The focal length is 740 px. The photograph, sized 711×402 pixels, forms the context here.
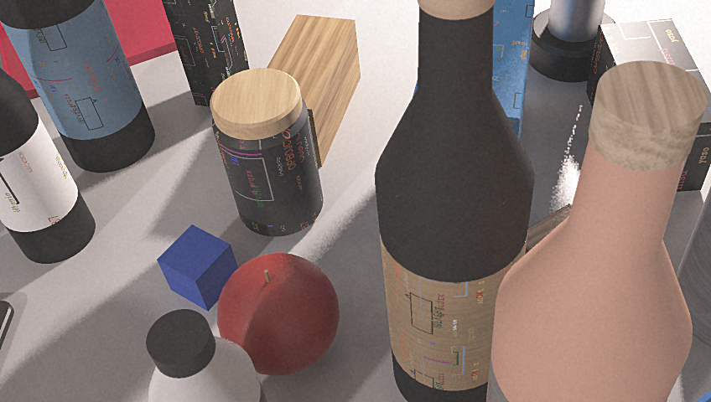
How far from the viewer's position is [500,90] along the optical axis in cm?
42.0

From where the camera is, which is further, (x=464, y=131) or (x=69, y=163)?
(x=69, y=163)

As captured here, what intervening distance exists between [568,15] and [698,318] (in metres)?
0.287

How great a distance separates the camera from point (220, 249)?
0.530m

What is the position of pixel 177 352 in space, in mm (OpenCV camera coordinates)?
(-82, 70, 341)

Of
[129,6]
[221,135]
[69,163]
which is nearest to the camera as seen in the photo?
[221,135]

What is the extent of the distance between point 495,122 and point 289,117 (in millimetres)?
215

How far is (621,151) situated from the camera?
0.214 metres

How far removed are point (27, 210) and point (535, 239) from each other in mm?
361

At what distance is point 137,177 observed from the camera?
64.1 centimetres

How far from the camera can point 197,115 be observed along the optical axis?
68.9cm

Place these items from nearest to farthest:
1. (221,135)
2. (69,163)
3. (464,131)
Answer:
(464,131), (221,135), (69,163)

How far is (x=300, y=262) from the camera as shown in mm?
479

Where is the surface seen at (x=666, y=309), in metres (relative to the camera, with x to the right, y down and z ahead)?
(0.110, 0.039, 0.264)

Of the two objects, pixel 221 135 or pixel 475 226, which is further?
pixel 221 135

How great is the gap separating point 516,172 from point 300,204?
9.97 inches

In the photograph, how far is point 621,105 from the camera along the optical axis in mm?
211

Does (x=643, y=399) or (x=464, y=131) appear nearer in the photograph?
(x=643, y=399)

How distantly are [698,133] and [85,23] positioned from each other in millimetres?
454

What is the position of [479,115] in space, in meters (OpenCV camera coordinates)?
(0.052, -0.035, 0.309)

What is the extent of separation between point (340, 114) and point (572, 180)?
207 mm

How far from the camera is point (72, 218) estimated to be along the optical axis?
0.570 meters

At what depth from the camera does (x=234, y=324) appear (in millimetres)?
458
